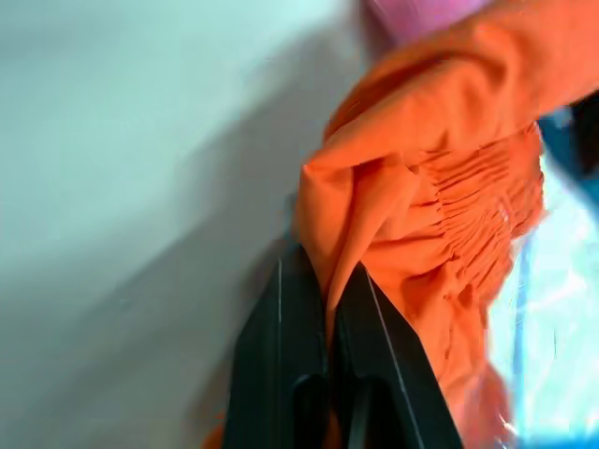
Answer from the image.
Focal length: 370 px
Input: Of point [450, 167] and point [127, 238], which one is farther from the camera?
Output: point [450, 167]
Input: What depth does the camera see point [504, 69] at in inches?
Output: approx. 4.1 inches
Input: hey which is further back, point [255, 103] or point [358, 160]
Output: point [255, 103]
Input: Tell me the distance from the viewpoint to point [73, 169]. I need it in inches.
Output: approx. 3.3 inches
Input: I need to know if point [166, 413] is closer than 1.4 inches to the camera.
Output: no
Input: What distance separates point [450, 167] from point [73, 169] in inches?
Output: approx. 4.6 inches
